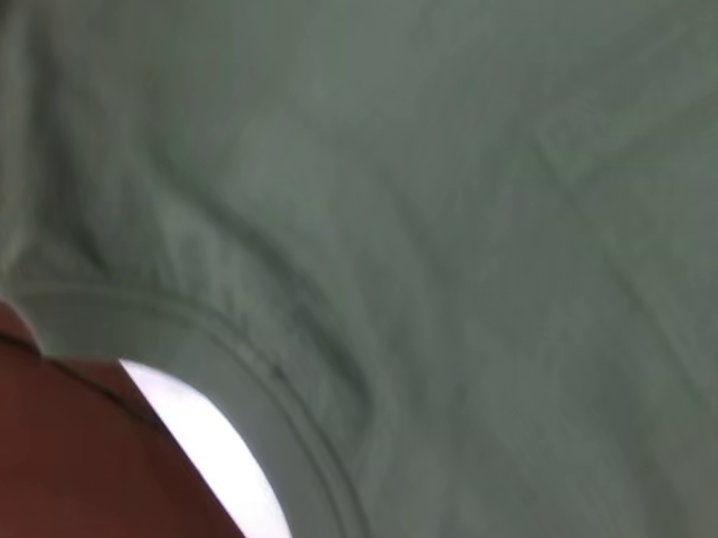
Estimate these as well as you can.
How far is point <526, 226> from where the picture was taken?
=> ~25.0cm
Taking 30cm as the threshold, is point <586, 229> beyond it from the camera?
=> No
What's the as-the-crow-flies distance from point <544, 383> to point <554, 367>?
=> ~0.5cm
